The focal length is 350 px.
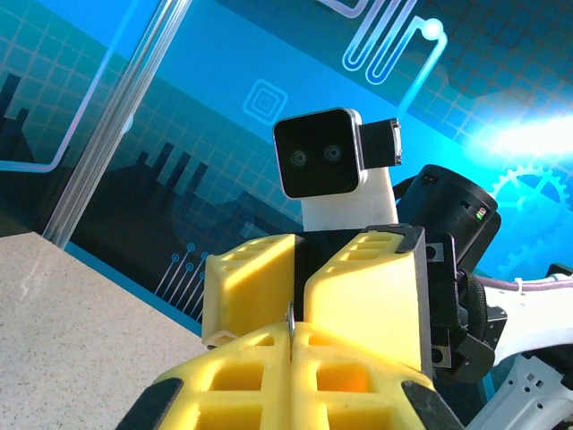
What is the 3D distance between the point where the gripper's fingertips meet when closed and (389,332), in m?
0.027

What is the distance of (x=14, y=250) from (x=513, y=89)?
3.208ft

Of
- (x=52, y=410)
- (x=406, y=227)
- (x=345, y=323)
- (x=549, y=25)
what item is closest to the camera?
(x=345, y=323)

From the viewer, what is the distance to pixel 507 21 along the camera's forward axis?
2.120 ft

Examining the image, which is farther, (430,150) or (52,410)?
(430,150)

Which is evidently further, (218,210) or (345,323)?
(218,210)

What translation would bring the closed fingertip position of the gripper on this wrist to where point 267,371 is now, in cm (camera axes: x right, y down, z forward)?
(-0.5, -0.4, -2.6)

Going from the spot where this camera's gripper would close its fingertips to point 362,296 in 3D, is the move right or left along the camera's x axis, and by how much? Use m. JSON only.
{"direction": "right", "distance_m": 0.019}

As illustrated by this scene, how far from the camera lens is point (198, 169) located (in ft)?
2.420

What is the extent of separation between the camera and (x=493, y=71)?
2.163 ft

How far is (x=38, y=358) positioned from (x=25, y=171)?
13.32 inches

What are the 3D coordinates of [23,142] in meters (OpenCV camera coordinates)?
(-0.439, -0.119, 0.576)

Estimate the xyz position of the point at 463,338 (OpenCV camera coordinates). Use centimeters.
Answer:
(11.9, 8.3, 23.2)

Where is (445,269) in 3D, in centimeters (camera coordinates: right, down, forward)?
(7.4, 2.5, 16.2)

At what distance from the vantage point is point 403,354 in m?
0.096

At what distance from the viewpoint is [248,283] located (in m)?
0.115

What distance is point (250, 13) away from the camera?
694 mm

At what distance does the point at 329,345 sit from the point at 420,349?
0.037m

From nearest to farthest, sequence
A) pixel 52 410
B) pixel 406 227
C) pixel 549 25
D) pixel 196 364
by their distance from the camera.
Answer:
1. pixel 196 364
2. pixel 406 227
3. pixel 52 410
4. pixel 549 25

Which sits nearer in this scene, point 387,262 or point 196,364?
point 196,364

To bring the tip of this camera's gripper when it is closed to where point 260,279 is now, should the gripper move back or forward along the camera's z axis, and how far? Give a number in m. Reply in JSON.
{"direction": "forward", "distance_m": 0.029}

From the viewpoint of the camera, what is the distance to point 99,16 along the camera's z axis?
0.577 m

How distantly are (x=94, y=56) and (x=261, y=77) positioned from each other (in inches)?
12.03

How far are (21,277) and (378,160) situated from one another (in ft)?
2.117

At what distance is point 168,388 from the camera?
61mm

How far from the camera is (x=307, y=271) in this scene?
0.170 metres

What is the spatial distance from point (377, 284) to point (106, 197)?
0.792 metres
